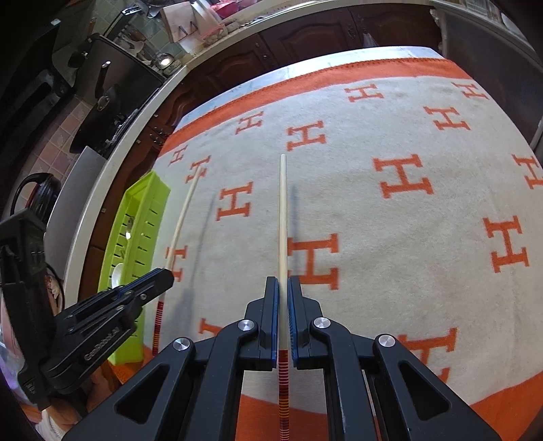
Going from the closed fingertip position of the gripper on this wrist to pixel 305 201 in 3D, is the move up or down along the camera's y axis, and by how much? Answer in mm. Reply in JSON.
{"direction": "up", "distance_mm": 66}

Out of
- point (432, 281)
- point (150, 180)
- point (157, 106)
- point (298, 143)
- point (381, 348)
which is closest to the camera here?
point (381, 348)

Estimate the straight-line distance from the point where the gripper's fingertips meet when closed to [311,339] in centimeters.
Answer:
5.9

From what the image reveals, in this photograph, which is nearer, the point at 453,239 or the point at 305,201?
the point at 453,239

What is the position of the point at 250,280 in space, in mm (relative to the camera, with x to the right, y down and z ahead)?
(-27, 42, 180)

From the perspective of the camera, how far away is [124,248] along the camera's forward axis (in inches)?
12.07

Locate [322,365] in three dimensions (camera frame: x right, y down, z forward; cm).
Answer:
(1.5, 4.8, 6.4)

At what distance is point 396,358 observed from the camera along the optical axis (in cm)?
5.2

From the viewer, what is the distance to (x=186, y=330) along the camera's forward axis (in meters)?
0.189

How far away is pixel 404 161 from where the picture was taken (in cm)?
15.9

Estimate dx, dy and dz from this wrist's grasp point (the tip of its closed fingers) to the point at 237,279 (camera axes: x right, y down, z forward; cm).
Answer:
(-4.1, 0.6, 5.7)

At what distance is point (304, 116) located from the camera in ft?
0.789

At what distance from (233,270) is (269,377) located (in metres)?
0.103

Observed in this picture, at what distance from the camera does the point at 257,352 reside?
2.61 inches

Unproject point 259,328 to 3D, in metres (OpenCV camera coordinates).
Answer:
(-0.009, 0.038, 0.077)

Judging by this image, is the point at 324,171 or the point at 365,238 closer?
the point at 365,238

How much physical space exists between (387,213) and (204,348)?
0.503 feet

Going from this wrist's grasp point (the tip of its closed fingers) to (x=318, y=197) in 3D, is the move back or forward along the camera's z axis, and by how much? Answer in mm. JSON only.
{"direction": "forward", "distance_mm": 55}

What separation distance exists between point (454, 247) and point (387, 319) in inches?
2.94

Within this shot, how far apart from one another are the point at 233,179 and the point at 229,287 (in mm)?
132

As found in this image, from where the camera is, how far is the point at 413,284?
0.400 feet

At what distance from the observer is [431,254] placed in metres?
0.123

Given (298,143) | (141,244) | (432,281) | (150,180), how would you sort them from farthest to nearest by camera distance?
(150,180) > (141,244) > (298,143) > (432,281)

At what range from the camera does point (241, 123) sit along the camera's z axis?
0.300 m

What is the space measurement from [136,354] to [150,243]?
0.165 metres

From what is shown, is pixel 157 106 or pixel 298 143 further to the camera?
pixel 157 106

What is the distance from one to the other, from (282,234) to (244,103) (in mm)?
317
